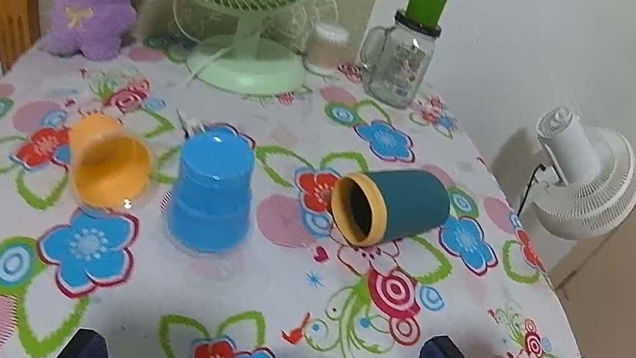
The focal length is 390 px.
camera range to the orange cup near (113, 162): 362 mm
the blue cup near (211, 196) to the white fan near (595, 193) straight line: 777 mm
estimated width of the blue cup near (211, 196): 58 mm
